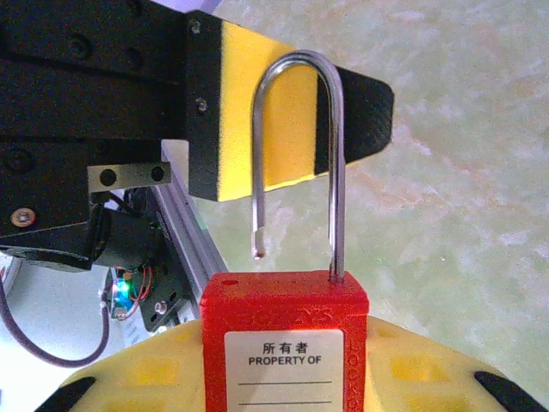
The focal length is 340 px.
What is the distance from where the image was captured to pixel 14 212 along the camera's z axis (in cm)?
8.3

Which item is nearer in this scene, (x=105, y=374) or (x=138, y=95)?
(x=105, y=374)

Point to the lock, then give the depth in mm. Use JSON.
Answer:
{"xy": [285, 343], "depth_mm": 75}

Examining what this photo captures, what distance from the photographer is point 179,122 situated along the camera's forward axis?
12.2 centimetres

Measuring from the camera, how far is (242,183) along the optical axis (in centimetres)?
10.9

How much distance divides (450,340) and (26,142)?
0.22 m

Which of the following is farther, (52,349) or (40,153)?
(52,349)

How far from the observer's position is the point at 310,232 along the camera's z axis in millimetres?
275

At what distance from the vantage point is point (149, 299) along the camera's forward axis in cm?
36.9

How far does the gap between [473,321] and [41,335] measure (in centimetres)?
61.0

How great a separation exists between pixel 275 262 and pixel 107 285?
279 mm

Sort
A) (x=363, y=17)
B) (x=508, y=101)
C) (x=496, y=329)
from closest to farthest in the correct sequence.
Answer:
(x=496, y=329) → (x=508, y=101) → (x=363, y=17)

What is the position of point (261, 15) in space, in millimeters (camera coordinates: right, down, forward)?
(-16, -235, 409)

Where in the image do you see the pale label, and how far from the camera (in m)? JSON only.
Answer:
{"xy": [283, 365], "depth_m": 0.075}

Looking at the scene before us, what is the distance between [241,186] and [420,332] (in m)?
0.16

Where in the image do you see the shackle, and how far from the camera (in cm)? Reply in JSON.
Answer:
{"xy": [334, 154], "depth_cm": 8.0}

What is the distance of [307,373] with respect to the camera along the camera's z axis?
0.247ft

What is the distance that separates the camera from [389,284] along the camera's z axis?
22.5cm

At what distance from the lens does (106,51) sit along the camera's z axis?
95 mm

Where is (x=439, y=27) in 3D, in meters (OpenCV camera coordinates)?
(0.128, -0.139, 0.256)
